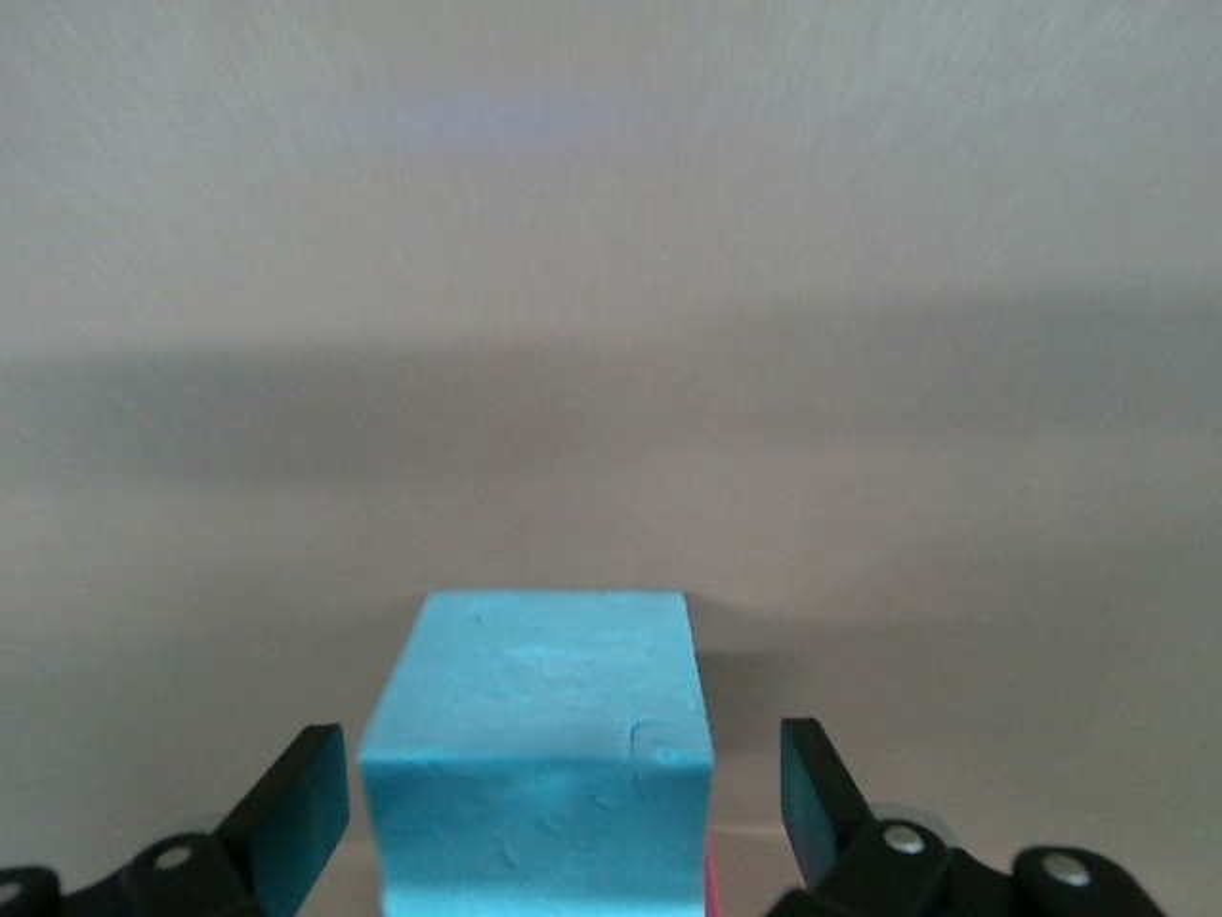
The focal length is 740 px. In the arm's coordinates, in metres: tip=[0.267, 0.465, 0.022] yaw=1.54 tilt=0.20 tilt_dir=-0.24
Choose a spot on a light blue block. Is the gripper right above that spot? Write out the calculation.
Light blue block: at (537, 763)
Where the gripper would land: (567, 730)
Error right in the picture: about -0.003 m
Error up in the picture: about 0.017 m, ignoring height (the point only appears below the landing spot because of the viewpoint)
Picture right, in the arm's axes = (cos(yaw), sin(yaw)) = (cos(1.54), sin(1.54)) = (0.031, 1.000)
Picture up, in the arm's axes = (-sin(yaw), cos(yaw)) = (-1.000, 0.031)
Move = error right * picture right + error up * picture up = -0.003 * (0.031, 1.000) + 0.017 * (-1.000, 0.031) = (-0.017, -0.002) m
Goal = tip + move = (0.267, 0.465) + (-0.017, -0.002) = (0.250, 0.463) m
Distance to move = sqrt((-0.017)^2 + (-0.002)^2) = 0.017 m
Lined up (within 0.02 m)? 0.017 < 0.02, so yes
